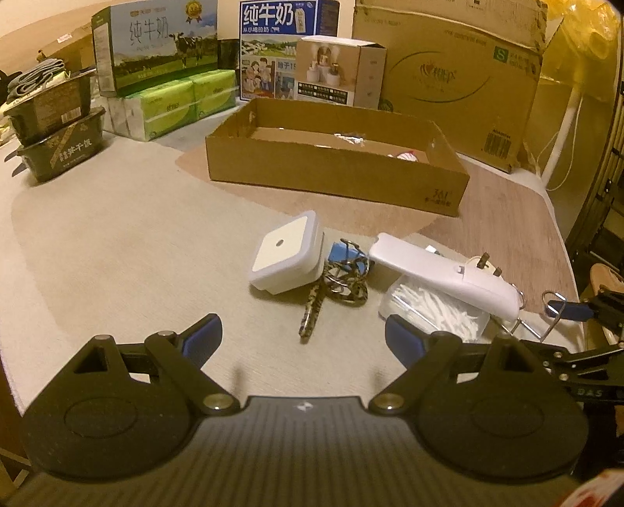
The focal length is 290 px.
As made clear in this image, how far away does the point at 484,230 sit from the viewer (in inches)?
13.50

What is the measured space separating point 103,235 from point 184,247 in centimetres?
11.7

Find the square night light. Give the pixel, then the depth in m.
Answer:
(287, 252), 0.223 m

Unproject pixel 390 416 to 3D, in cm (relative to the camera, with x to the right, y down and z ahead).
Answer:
(1.9, 3.8, 5.6)

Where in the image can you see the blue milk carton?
(281, 43)

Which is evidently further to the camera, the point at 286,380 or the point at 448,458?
the point at 286,380

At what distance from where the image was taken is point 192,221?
316 millimetres

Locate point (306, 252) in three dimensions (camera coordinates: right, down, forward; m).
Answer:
(0.001, 0.004, 0.215)

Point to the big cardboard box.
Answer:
(460, 90)

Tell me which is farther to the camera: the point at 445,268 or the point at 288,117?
the point at 288,117

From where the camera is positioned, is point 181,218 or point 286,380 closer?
point 286,380

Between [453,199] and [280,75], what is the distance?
0.494 meters

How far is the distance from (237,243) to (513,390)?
0.272m

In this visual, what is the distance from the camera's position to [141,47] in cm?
40.7

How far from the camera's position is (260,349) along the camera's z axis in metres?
0.210

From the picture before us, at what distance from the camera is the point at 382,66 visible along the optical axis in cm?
50.0

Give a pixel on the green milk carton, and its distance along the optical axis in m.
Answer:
[156, 51], 0.442 m

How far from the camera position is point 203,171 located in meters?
0.400

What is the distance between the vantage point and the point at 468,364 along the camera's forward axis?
0.082 meters

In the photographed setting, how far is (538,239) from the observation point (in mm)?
339

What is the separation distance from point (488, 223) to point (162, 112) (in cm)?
59.8

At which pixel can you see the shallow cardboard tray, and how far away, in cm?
(335,176), 34.6 cm
